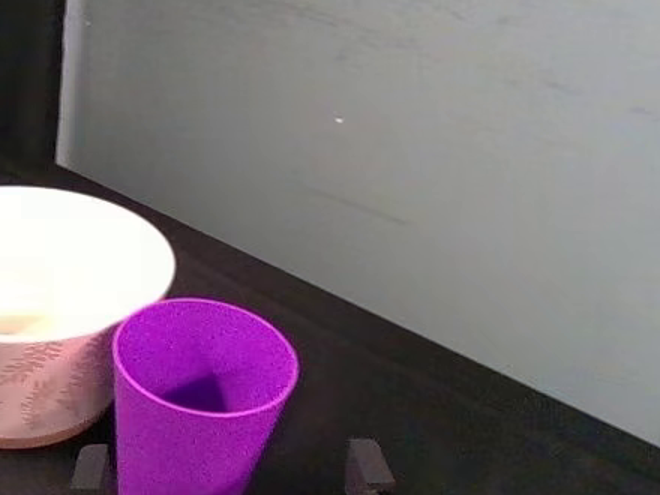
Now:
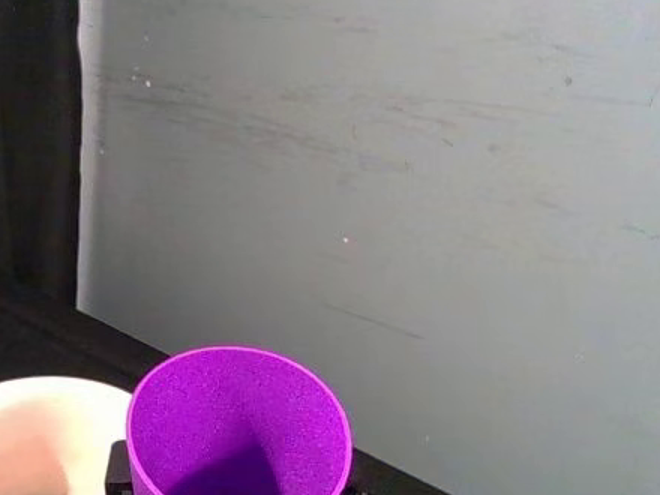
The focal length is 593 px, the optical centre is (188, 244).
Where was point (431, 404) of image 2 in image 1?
[409, 291]
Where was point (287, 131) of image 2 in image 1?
[287, 1]
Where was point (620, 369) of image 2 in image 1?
[600, 256]
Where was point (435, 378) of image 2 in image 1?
[416, 265]
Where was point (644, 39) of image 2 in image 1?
out of view
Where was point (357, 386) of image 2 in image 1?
[337, 273]
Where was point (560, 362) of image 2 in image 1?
[542, 248]
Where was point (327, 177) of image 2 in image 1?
[325, 53]
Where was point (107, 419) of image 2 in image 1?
[95, 233]
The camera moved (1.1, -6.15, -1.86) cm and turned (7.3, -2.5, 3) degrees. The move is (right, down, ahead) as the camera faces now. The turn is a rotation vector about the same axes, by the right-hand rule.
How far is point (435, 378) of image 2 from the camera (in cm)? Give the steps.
Match in image 1: (416, 265)
Lens distortion: small
Corrected for the turn = (416, 265) rotated by (-7.3, 2.5, -3) degrees = (452, 329)
Disparity in y = 329 - 378 = -49 px
Pixels from centre = 329 - 244 = 85 px
Depth = (focal length * move down - pixels from centre * move ahead) / disparity = (593 * (-6.15) - 85 * (-1.86)) / (-49) = (-3646.95 - (-158.1)) / (-49) = -3488.85 / (-49) = 71.2 cm
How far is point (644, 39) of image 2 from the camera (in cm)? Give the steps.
Match in image 1: out of view, so can't triangulate
Depth ≈ 50.6 cm
